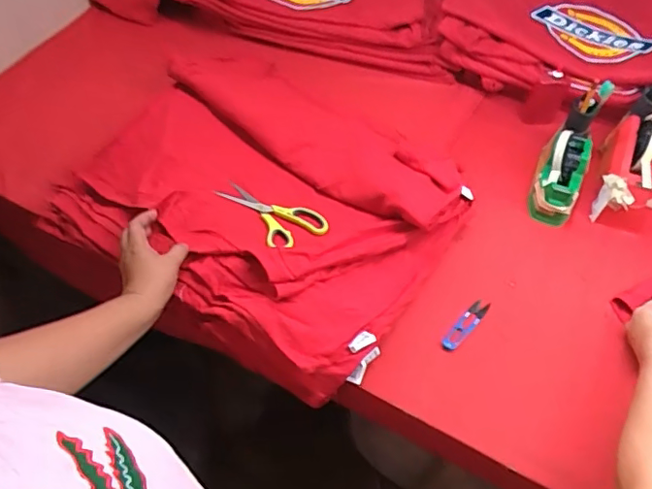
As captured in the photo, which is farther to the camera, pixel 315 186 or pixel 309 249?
pixel 315 186

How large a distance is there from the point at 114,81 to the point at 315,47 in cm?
40.3

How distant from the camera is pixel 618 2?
1.150m

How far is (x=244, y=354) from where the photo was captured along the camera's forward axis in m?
0.731

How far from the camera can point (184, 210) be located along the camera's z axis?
31.82 inches

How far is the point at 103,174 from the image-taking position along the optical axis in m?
0.850

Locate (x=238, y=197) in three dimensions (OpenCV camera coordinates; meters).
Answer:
(-0.139, -0.075, 0.857)

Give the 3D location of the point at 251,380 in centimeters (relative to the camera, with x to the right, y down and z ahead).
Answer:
(-21.7, 39.8, 157.6)

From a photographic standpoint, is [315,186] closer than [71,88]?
Yes

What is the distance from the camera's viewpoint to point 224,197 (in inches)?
33.64

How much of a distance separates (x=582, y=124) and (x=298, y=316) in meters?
0.569

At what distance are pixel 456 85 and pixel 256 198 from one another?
1.628ft

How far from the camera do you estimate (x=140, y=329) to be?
666mm

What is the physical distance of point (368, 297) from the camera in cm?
74.4

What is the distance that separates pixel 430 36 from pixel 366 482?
1.102 m

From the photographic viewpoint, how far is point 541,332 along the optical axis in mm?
780

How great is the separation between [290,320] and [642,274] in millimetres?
547

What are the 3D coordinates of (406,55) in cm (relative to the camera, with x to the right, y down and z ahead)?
(15.9, -37.5, 107.3)

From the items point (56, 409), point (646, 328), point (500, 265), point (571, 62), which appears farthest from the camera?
point (571, 62)

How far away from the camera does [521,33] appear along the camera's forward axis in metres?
1.017

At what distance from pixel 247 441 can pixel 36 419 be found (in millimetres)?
1328

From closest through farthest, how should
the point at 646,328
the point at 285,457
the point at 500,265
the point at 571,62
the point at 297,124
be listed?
the point at 646,328 < the point at 500,265 < the point at 297,124 < the point at 571,62 < the point at 285,457

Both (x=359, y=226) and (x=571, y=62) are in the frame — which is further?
(x=571, y=62)
